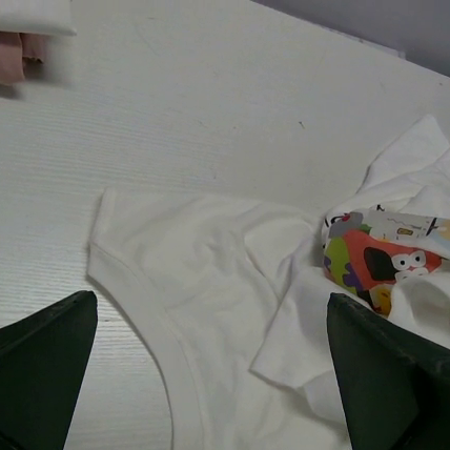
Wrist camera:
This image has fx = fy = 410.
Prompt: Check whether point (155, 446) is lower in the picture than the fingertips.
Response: yes

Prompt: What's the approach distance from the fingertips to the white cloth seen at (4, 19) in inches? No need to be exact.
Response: about 9 inches

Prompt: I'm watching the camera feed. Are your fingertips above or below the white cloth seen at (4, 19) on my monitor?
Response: below

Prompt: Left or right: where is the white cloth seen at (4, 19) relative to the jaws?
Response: left

